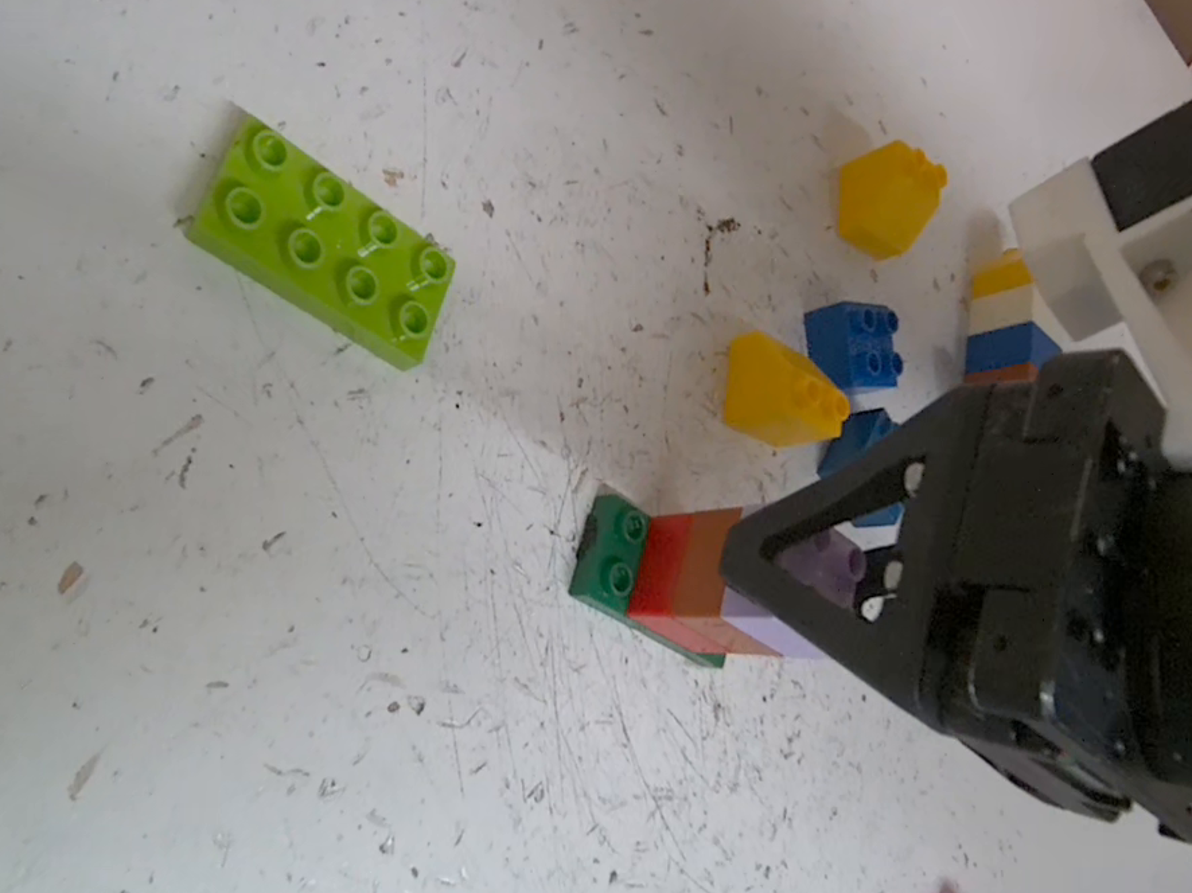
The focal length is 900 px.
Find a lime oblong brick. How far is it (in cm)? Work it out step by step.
Location: (283, 219)
Edges: (215, 174), (440, 314)
Apparent span = √((440 - 215)² + (314 - 174)²) = 265 px
Actual span ≈ 6.3 cm
Depth = focal length × actual span / apparent span = 900 × 6.3 / 265 = 21.4 cm
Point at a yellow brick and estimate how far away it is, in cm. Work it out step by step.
Location: (785, 405)
Edges: (729, 370), (842, 427)
Apparent span = √((842 - 729)² + (427 - 370)²) = 127 px
Actual span ≈ 4.4 cm
Depth = focal length × actual span / apparent span = 900 × 4.4 / 127 = 31.2 cm
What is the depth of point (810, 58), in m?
0.382
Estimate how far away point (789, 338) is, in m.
0.353
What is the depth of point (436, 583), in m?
0.246
